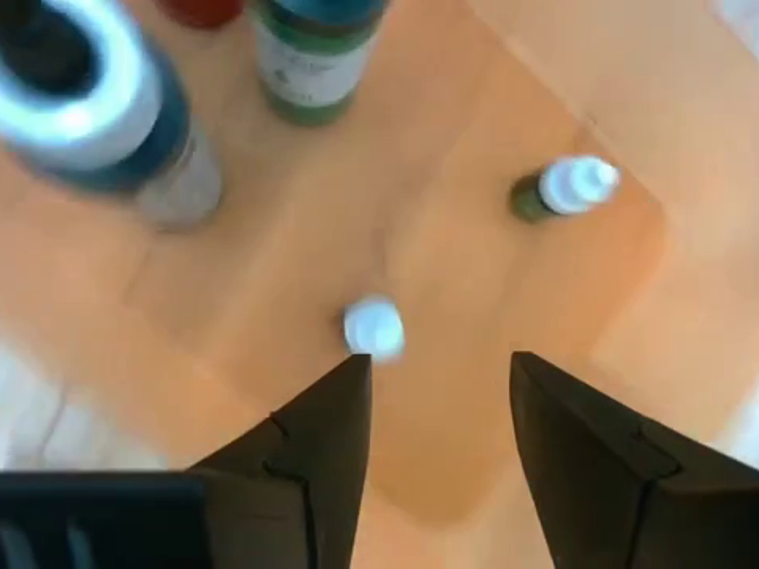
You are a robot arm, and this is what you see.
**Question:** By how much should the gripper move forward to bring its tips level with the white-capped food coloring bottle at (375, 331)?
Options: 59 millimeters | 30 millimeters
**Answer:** 59 millimeters

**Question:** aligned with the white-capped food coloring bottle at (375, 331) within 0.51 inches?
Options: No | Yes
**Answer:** No

